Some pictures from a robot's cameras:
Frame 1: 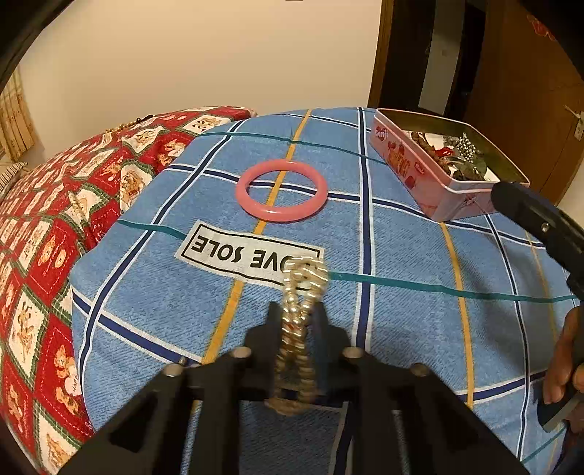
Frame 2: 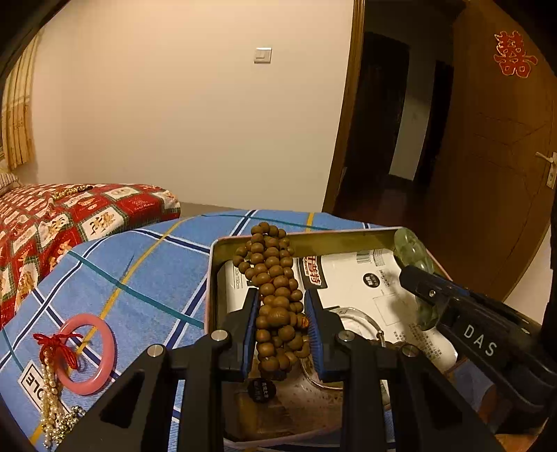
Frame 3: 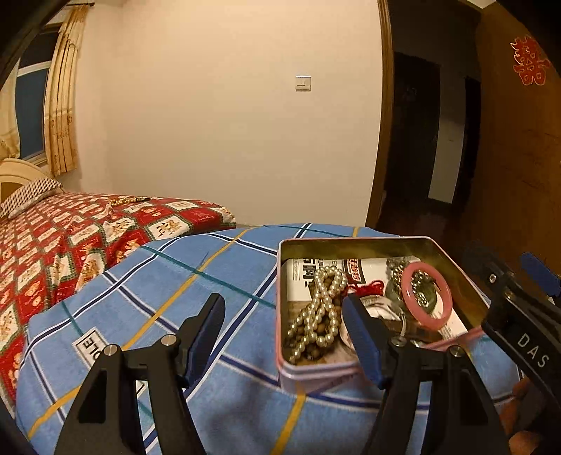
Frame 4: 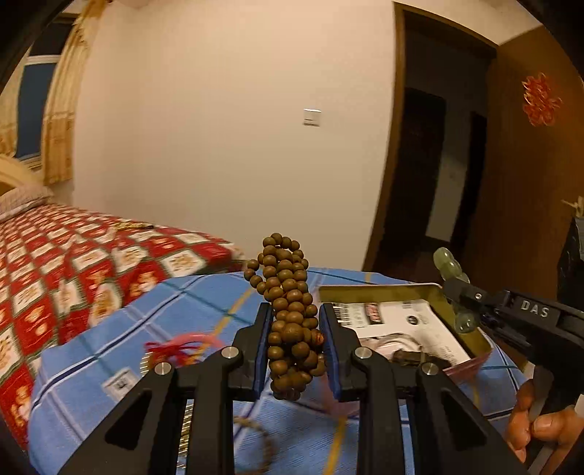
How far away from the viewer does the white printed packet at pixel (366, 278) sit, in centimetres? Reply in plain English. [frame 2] The white printed packet at pixel (366, 278) appears at a camera distance of 20.2 cm.
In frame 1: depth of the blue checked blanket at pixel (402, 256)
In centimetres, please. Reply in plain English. The distance from the camera to the blue checked blanket at pixel (402, 256) is 15.1 cm.
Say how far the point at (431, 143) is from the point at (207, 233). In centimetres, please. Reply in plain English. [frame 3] Measured in 3D, the distance from the point at (431, 143) to the point at (207, 233) is 296.7 cm.
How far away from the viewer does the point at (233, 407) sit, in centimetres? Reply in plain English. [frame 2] Measured from the camera, the point at (233, 407) is 10.4 cm away.
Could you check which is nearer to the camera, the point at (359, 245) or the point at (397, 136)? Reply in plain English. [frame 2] Of the point at (359, 245) and the point at (397, 136), the lower depth value goes to the point at (359, 245).
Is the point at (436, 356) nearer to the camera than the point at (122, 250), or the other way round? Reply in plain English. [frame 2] Between the point at (122, 250) and the point at (436, 356), the one more in the foreground is the point at (436, 356).
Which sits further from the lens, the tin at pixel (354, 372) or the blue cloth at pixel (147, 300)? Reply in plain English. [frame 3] In terms of distance to the camera, between the blue cloth at pixel (147, 300) and the tin at pixel (354, 372) the larger belongs to the blue cloth.
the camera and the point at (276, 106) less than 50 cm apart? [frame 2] no
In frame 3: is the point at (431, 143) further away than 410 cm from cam no
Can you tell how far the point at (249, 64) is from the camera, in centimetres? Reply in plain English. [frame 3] The point at (249, 64) is at a depth of 95.1 cm.
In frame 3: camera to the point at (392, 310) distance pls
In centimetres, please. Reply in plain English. Relative to the camera, the point at (392, 310) sits at a depth of 18.4 cm.
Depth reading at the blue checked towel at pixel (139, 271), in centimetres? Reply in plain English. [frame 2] Along the camera's viewing axis, the blue checked towel at pixel (139, 271) is 18.0 cm out.
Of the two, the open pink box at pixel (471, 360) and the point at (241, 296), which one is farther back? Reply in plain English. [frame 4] Of the open pink box at pixel (471, 360) and the point at (241, 296), the one with the larger depth is the point at (241, 296).
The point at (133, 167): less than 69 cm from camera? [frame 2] no
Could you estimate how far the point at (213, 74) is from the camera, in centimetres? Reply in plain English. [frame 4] The point at (213, 74) is at a depth of 104.7 cm.
